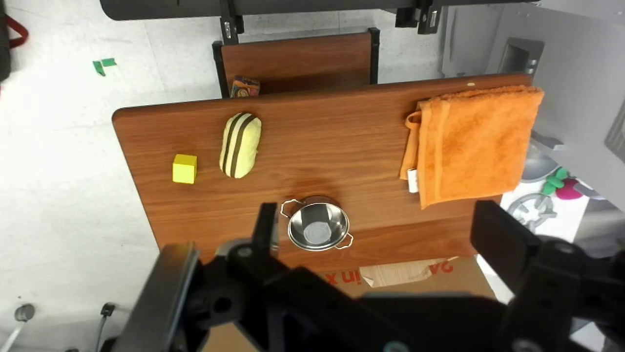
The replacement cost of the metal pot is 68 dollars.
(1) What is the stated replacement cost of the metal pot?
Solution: The stated replacement cost of the metal pot is 68 dollars.
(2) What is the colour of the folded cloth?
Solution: Bright orange
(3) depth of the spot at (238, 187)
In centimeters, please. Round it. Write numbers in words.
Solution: fifty-six centimetres
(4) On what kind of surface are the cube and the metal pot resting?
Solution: They are resting on a brown tabletop with a wood-grain appearance.
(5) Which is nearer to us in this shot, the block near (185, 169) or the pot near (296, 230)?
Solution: the block
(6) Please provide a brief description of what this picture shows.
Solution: The picture shows a robot gripper above a table holding a small cube, a striped oblong object, a two-handled metal pot and a folded cloth.
